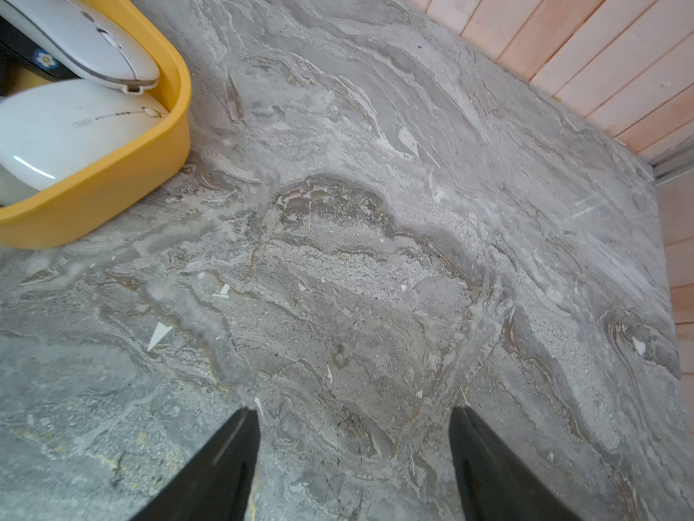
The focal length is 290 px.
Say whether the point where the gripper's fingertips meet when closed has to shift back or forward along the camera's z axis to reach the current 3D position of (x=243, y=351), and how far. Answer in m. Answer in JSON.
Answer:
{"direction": "forward", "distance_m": 0.124}

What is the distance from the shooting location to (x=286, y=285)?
0.799 ft

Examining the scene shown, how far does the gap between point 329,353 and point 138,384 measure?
0.425 feet

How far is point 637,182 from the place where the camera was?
1.473 ft

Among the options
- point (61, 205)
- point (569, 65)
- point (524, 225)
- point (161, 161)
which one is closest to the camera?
point (61, 205)

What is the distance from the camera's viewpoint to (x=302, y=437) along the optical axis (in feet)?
0.704

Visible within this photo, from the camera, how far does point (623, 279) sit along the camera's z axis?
371 millimetres

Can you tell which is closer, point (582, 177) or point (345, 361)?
point (345, 361)

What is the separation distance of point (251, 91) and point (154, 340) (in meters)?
0.226

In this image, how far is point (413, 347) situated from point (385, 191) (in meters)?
0.147

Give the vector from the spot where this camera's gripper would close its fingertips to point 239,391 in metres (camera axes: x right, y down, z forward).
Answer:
(-0.081, 0.038, 0.116)

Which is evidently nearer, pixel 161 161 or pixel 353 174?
pixel 161 161

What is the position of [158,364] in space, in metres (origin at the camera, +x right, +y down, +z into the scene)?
(-0.128, 0.066, 0.203)

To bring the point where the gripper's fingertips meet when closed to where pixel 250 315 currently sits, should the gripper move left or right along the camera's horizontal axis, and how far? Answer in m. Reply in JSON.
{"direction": "left", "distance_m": 0.078}

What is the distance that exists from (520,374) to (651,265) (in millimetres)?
301

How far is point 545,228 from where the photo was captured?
355 millimetres

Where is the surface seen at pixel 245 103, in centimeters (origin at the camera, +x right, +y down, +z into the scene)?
(-9.8, -14.1, 28.3)

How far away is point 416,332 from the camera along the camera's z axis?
265 mm

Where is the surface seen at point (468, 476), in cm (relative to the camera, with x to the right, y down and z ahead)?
(3.5, 5.7, 8.2)

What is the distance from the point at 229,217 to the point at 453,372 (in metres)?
0.235

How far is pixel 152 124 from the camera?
205mm

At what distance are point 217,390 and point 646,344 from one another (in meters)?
0.482

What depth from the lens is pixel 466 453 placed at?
0.082 m

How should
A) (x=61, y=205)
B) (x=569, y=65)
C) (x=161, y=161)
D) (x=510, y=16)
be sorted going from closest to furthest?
1. (x=61, y=205)
2. (x=161, y=161)
3. (x=510, y=16)
4. (x=569, y=65)

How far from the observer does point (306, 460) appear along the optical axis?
0.211m

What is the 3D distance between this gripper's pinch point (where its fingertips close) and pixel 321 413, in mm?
142
